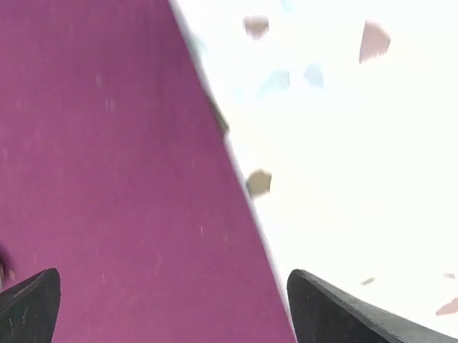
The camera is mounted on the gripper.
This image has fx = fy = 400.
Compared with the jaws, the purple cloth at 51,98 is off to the left.
